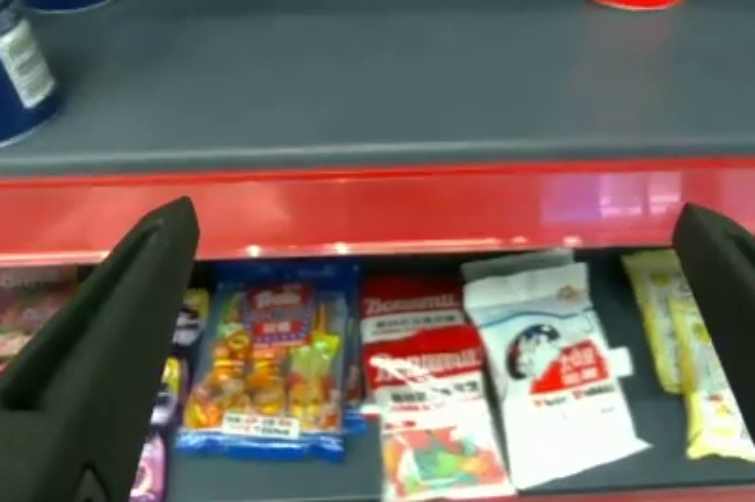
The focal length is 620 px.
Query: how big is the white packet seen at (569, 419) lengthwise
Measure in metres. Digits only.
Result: 0.200
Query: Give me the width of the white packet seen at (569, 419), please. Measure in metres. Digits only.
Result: 0.122
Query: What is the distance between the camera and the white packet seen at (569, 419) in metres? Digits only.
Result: 0.600
